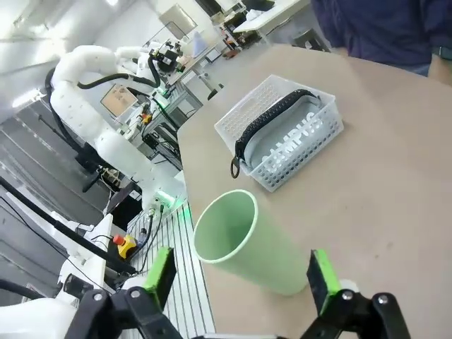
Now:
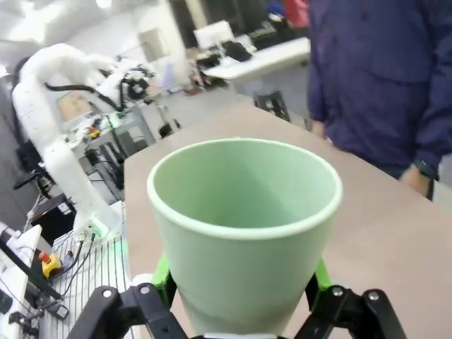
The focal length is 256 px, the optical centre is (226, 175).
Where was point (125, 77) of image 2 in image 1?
[151, 53]
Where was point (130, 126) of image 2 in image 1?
[178, 102]
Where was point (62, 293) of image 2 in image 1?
[140, 269]
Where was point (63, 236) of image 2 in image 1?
[135, 218]
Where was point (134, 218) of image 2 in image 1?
[193, 178]
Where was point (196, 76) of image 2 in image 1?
[230, 38]
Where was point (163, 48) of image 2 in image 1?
[188, 21]
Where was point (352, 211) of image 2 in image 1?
[399, 118]
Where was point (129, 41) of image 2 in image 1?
[153, 25]
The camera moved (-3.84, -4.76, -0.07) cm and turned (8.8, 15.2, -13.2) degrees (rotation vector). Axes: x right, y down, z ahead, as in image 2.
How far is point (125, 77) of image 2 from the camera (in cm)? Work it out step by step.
Same point in image 1: (151, 53)
Lens distortion: too large to triangulate
Depth ≈ 88.3 cm
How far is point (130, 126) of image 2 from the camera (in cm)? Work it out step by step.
Same point in image 1: (178, 102)
Lens distortion: too large to triangulate
Depth ≈ 207.3 cm
